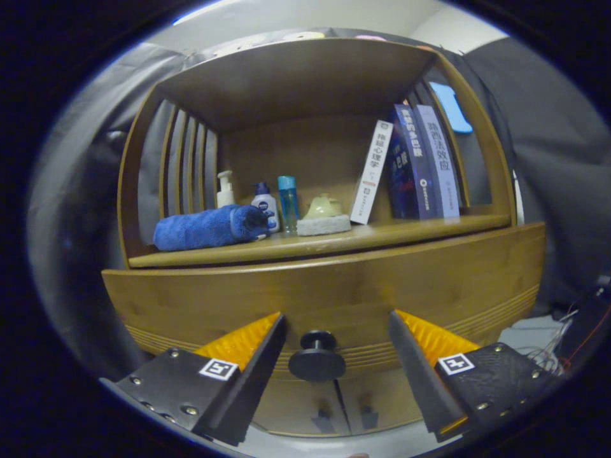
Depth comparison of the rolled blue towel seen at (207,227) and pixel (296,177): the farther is pixel (296,177).
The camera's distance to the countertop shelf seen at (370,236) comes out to 197 millimeters.
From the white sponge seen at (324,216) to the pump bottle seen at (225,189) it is 323 millimeters.
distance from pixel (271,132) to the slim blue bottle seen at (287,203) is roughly 275 millimeters
